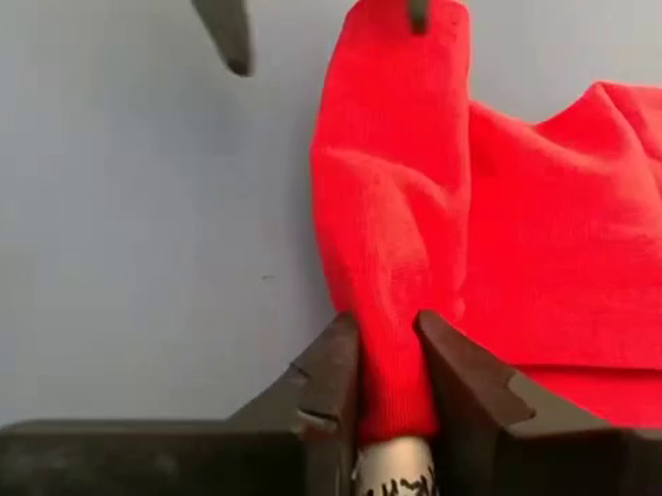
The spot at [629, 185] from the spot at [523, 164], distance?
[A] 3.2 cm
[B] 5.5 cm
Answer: [A]
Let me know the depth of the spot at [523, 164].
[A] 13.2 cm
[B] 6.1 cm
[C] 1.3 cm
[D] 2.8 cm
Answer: [A]
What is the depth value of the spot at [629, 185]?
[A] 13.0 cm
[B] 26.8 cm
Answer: [A]
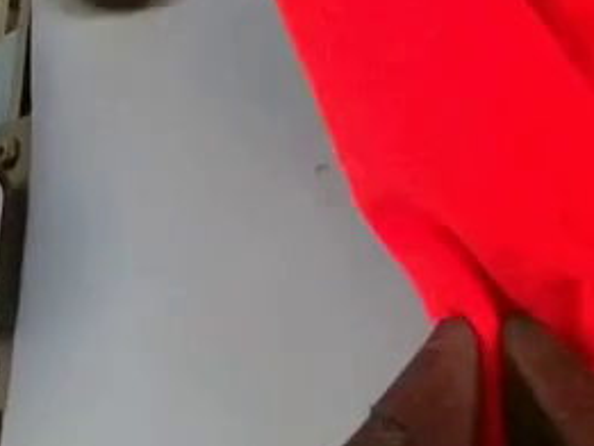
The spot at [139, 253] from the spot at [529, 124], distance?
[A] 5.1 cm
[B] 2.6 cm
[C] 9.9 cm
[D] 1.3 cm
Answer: [C]
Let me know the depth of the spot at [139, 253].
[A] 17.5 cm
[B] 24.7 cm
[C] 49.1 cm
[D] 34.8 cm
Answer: [A]
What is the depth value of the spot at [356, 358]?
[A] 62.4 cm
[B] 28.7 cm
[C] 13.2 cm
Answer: [C]
